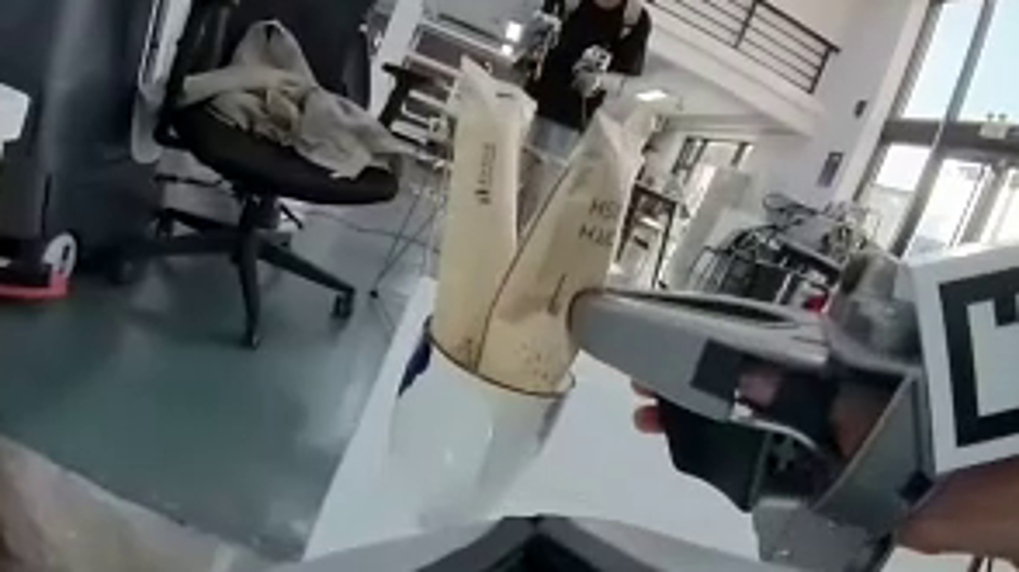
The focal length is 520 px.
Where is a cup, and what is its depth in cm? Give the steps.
Position in the image: (462, 435)
Edge pixels: (393, 415), (527, 463)
Span in pixels = sqrt((527 - 393)**2 + (463 - 415)**2) = 142 px
Real span ~ 6.4 cm
Depth = focal length * real span / span in pixels = 520 * 6.4 / 142 = 23.4 cm
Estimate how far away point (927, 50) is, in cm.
500.5
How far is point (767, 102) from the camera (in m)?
5.966
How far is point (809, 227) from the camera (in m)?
1.995
